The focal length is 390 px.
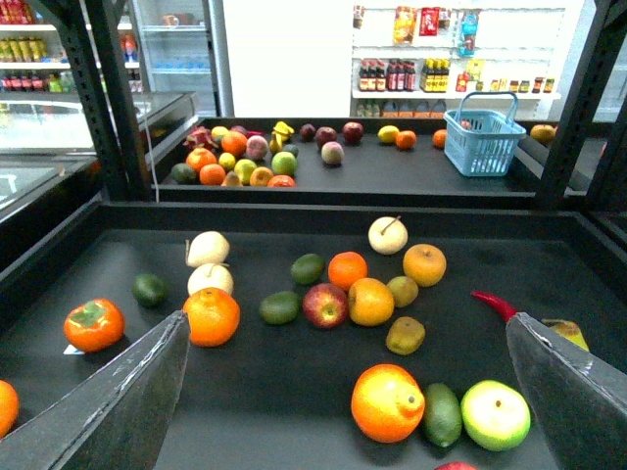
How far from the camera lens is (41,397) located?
0.591 metres

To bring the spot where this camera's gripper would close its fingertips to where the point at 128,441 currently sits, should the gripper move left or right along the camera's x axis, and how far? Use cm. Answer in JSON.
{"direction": "left", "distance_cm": 4.3}

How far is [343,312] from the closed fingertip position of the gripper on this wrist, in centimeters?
61.5

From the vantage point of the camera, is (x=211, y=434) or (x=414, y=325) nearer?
(x=211, y=434)

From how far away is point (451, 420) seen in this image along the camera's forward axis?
0.516 meters

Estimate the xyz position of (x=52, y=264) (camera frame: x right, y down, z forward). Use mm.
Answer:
(-567, 54, 839)

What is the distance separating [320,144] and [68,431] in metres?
1.627

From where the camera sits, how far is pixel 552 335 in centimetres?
8.5

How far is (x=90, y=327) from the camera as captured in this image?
63.2cm

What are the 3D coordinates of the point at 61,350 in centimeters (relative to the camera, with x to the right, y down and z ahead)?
(-44.1, 19.3, 67.4)

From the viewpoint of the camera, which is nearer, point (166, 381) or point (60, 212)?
point (166, 381)

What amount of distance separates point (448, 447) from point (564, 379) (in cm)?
51.5

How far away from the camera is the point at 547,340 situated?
0.283 feet

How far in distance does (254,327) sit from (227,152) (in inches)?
38.74

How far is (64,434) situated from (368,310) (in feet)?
2.135

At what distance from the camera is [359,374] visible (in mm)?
619

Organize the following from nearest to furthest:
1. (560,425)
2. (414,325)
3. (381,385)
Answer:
(560,425), (381,385), (414,325)

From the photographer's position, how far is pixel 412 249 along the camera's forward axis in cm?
83.2

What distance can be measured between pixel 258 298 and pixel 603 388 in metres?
0.744

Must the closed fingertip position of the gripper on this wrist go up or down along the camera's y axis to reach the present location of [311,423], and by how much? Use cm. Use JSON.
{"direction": "down", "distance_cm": 23.8}

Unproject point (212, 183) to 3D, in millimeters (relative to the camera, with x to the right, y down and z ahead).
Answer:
(-334, -185, 1282)

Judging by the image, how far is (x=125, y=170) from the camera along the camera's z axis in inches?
38.99

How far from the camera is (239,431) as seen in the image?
543 mm

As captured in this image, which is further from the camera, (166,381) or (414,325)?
(414,325)

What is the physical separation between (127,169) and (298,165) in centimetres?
65.4

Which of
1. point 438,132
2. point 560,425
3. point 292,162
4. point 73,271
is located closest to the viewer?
point 560,425

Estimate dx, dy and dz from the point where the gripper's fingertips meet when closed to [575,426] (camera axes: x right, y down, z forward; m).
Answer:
(0.045, 0.015, -0.022)
